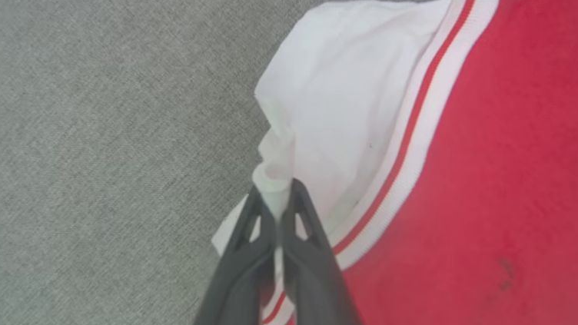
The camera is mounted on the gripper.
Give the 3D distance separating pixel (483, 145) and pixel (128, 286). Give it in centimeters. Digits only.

17.1

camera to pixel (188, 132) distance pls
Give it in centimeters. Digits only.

17.2

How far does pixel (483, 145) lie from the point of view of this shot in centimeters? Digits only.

16.3

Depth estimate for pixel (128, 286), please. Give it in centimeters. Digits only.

17.2

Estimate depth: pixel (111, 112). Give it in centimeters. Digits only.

17.7

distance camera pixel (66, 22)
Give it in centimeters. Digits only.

18.4

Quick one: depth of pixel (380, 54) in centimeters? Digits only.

16.1

